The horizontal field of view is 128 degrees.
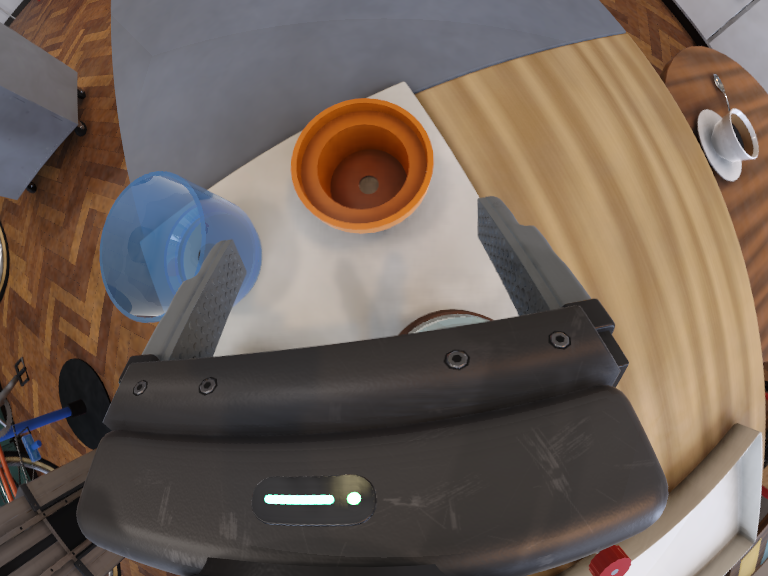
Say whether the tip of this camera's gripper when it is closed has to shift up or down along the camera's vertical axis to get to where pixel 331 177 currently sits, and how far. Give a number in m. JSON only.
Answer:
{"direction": "up", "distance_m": 0.067}

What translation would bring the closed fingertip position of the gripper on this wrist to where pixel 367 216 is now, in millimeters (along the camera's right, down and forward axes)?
(3, -23, 70)

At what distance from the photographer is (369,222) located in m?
0.221

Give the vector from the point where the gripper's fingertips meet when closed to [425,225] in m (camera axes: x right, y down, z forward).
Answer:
(0.046, -0.026, 0.117)

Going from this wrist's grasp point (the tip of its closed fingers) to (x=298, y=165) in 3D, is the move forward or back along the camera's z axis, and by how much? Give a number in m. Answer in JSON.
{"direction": "forward", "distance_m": 0.067}

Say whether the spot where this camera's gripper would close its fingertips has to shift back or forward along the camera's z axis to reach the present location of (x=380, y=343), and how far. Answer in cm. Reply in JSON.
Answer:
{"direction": "back", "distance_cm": 8.4}

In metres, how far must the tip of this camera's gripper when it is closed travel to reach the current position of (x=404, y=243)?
0.122

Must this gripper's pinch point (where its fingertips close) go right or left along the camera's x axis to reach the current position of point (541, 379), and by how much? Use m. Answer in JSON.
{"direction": "right", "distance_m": 0.041}

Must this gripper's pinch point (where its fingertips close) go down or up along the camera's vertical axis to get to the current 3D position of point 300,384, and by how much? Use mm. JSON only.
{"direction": "down", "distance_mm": 41}

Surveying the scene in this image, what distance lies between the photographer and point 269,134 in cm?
28.7

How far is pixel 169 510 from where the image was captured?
1.60 inches

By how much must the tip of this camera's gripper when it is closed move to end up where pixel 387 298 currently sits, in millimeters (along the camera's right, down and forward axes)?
(16, 32, 118)

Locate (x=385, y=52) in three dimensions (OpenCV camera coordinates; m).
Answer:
(0.001, -0.231, 0.282)

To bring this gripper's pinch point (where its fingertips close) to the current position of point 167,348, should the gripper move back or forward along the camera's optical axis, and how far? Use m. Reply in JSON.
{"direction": "back", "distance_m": 0.057}

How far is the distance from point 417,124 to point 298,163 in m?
0.084

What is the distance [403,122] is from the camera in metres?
0.220

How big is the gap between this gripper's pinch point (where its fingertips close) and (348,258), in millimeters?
121

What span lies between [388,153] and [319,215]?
95 mm

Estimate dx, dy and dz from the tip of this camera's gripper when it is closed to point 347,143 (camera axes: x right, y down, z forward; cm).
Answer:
(-1.5, -8.7, 9.5)

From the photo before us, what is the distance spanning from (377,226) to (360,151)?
95mm
